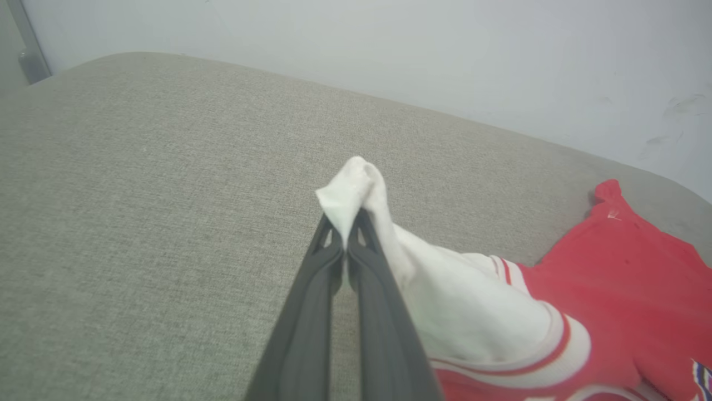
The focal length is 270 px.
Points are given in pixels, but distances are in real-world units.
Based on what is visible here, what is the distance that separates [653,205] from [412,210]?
0.40 m

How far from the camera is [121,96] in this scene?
0.27 metres

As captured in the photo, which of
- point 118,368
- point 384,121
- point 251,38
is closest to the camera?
point 118,368

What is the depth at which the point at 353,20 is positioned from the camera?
0.51 metres

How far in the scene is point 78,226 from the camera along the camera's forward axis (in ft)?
0.54

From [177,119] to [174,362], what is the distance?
0.22m

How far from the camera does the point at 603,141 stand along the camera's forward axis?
642mm

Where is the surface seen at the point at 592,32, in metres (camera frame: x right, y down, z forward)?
(0.462, -0.311, 0.496)

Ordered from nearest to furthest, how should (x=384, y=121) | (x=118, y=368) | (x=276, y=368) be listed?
(x=276, y=368) → (x=118, y=368) → (x=384, y=121)

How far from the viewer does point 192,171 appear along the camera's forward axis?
21.2cm

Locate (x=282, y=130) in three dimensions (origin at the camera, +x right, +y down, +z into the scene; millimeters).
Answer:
(-73, -65, 279)

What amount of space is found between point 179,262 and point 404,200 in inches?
6.78

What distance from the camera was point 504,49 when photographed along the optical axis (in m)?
0.53

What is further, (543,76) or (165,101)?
(543,76)

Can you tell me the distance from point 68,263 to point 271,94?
26.0 cm

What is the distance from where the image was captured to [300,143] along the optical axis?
26.8 centimetres

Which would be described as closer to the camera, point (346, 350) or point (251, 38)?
point (346, 350)

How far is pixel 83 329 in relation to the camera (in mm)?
130

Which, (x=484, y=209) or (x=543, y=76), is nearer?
(x=484, y=209)

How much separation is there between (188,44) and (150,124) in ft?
1.37

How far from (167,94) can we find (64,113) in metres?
0.09

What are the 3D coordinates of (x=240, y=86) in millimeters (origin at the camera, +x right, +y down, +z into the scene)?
(-142, -134, 340)

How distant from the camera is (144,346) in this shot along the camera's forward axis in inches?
5.19
